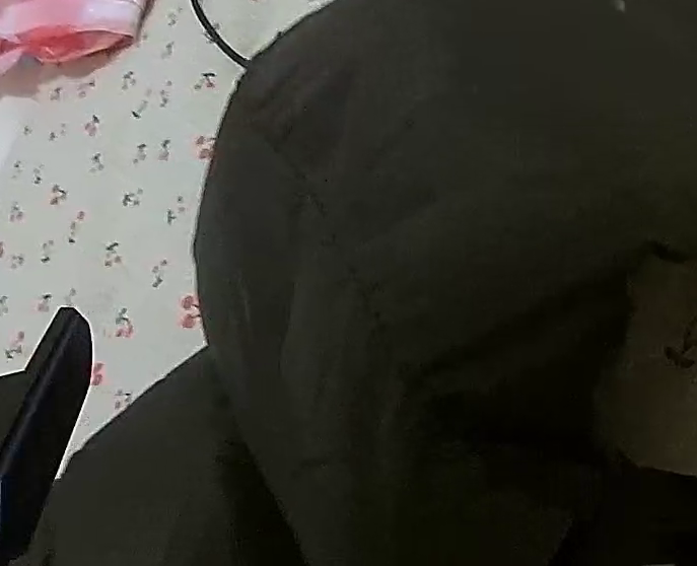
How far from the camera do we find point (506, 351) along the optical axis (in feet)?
0.270

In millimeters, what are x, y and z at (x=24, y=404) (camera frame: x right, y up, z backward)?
(-46, -20, -81)

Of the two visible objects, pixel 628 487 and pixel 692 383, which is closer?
pixel 628 487

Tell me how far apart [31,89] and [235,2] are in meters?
0.201

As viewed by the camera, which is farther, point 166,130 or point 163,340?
point 166,130

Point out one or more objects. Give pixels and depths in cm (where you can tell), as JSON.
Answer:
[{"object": "black garment", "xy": [455, 232]}, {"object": "cherry-print bed sheet", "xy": [89, 151], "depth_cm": 33.3}]

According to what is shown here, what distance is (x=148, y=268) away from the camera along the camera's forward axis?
271 millimetres

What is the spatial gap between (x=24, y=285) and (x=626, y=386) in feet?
1.046

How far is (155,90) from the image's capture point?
1.037 feet

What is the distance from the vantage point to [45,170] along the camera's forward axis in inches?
14.04

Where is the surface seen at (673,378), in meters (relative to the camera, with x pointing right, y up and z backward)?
(0.076, -0.025, -0.130)

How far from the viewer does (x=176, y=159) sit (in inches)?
11.24

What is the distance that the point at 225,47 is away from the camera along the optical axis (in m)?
0.292

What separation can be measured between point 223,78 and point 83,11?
149mm

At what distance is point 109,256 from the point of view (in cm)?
29.2

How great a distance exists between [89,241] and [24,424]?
24.8 centimetres

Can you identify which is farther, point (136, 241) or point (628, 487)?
point (136, 241)

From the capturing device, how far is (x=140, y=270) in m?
0.275
